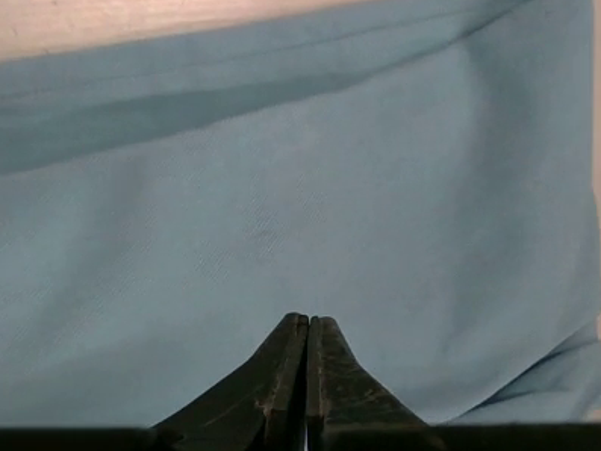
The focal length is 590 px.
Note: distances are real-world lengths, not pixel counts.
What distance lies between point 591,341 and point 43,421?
0.302m

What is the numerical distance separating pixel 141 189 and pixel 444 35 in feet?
0.546

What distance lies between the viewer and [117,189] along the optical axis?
228 millimetres

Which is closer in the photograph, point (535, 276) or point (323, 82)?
point (323, 82)

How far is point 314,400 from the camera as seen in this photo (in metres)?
0.089

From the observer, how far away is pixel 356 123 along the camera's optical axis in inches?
10.80

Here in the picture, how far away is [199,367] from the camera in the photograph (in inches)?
9.41

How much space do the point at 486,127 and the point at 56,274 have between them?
0.218 m

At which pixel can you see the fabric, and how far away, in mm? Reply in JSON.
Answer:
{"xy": [221, 223], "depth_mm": 244}

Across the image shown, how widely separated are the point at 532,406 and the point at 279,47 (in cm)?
23.4

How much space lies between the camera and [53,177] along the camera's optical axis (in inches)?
8.53

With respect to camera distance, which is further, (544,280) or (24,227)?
(544,280)

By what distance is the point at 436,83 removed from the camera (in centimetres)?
29.3

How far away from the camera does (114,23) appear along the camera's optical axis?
9.38 inches

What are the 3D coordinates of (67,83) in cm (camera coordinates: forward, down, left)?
(22.7, -5.2, 8.6)

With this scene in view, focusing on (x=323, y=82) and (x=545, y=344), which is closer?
(x=323, y=82)

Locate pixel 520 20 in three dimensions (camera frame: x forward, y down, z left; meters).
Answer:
(0.302, -0.105, -0.112)

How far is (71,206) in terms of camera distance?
22.0 cm
